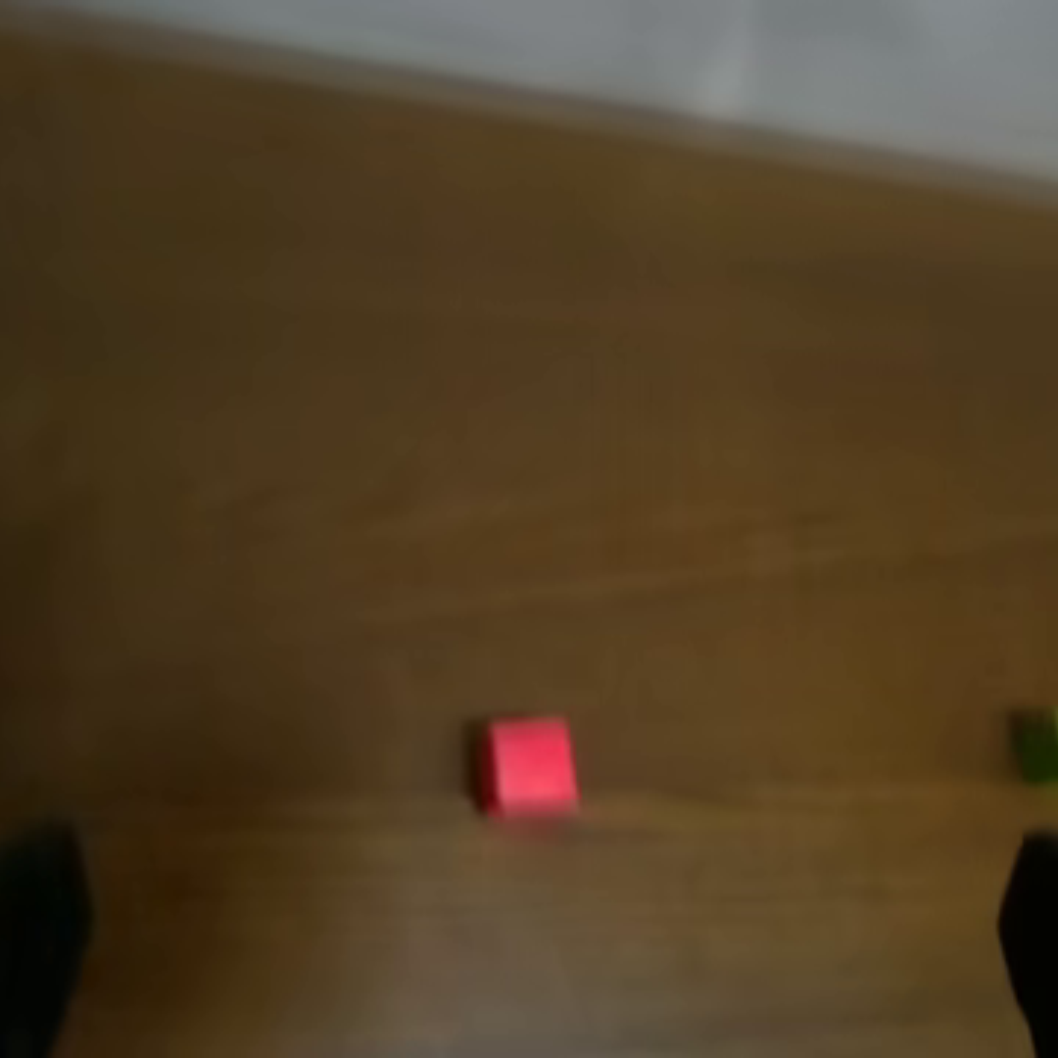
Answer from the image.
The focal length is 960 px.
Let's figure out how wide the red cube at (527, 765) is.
0.032 m

